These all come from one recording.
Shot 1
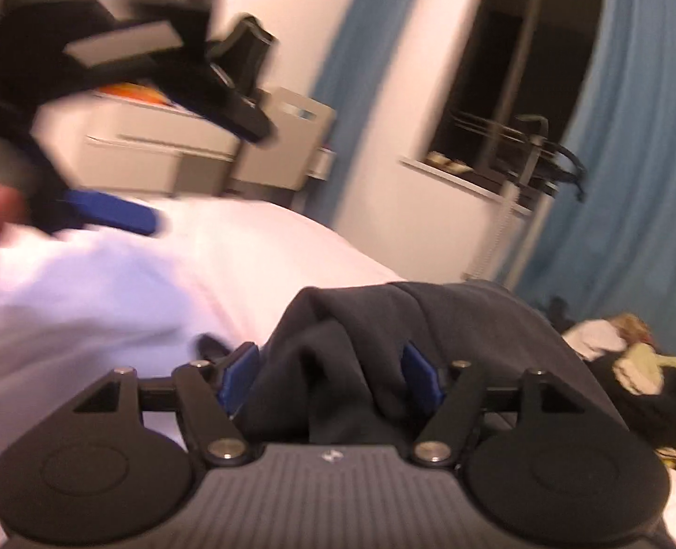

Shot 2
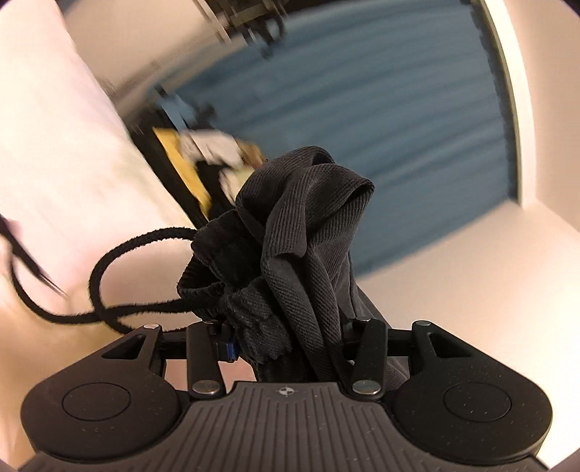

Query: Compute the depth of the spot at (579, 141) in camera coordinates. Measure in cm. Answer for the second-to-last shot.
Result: The spot at (579, 141) lies at roughly 98.7 cm from the camera.
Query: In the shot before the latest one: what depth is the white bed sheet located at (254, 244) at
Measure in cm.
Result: The white bed sheet located at (254, 244) is at a depth of 42.8 cm.
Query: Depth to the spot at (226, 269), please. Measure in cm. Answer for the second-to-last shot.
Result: As far as I can tell, the spot at (226, 269) is 35.0 cm from the camera.
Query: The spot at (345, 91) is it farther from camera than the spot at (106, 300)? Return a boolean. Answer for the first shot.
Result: true
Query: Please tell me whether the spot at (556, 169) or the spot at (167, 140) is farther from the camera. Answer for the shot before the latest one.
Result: Between the spot at (556, 169) and the spot at (167, 140), the object deeper in the scene is the spot at (167, 140).
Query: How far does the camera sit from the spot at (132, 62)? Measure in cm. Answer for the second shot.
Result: The estimated depth of the spot at (132, 62) from the camera is 99.9 cm.
